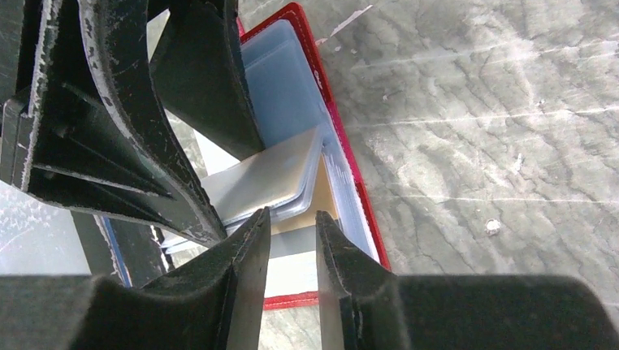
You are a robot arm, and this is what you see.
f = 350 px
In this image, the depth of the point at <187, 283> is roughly 71 millimeters.
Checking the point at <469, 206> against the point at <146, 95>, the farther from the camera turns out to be the point at <469, 206>.
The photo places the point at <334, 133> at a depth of 178 millimeters.
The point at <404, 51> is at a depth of 163 millimeters.
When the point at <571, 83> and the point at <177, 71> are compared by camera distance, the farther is the point at <177, 71>.
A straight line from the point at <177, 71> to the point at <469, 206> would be 150 millimeters long.
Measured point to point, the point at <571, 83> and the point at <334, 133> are 99 millimeters apart.
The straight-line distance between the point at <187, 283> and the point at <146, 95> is 63 millimeters.
